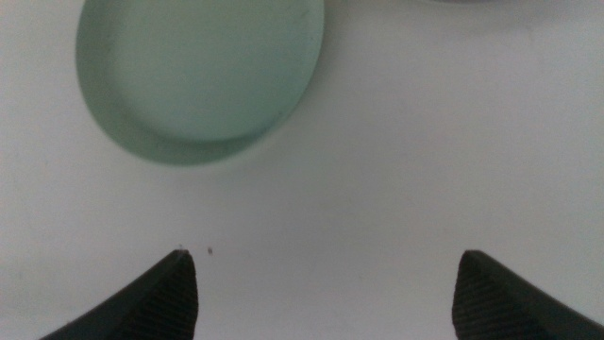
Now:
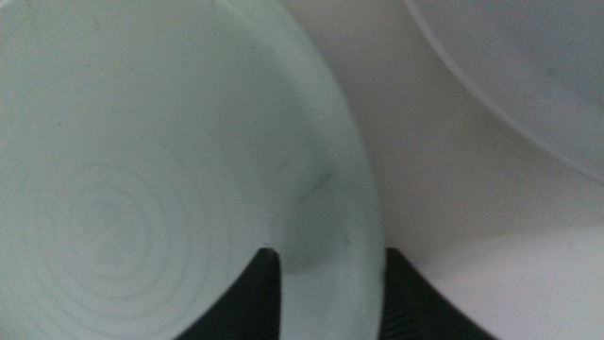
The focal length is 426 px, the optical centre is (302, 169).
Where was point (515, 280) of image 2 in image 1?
[386, 62]
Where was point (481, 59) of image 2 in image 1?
out of view
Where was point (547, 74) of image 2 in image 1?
out of view
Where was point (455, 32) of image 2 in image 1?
out of view
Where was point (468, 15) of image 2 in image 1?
out of view
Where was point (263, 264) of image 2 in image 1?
on the gripper
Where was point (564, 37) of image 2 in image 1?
out of view
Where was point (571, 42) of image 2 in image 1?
out of view
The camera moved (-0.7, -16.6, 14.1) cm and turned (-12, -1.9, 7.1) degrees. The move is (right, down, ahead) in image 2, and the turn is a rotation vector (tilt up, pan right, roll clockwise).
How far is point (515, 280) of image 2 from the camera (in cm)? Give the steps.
Same point in image 1: (386, 62)
Lens distortion: small
With the camera's turn undone = (386, 62) rotated by (12, 1.9, -7.1) degrees = (387, -52)
Shift in y = -52 - 280 = -332 px
Pixels from centre = -52 - 169 = -221 px
Depth = (focal length * move down - pixels from centre * move ahead) / shift = (426 * (-16.6) - (-221) * 14.1) / (-332) = (-7071.6 - (-3116.1)) / (-332) = -3955.5 / (-332) = 11.9 cm
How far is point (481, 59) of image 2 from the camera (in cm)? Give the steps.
Same point in image 1: out of view, so can't triangulate
Estimated depth ~ 11.5 cm
